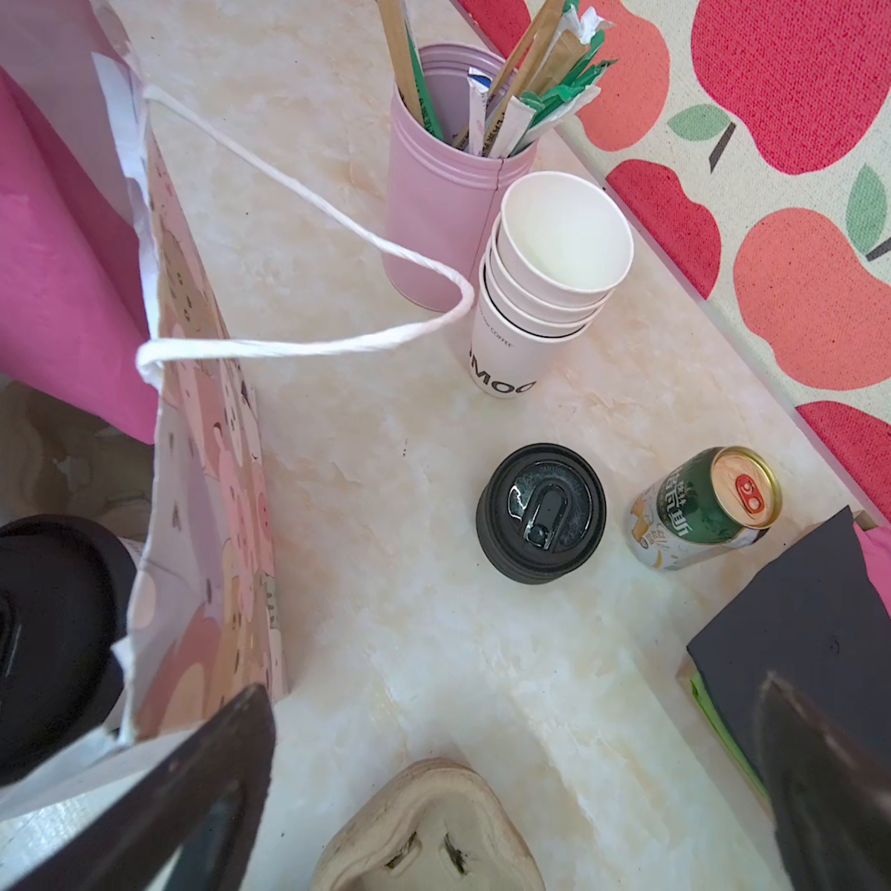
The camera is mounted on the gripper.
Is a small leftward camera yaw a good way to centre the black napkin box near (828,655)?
no
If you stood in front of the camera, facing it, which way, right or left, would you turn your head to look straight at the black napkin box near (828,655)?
left
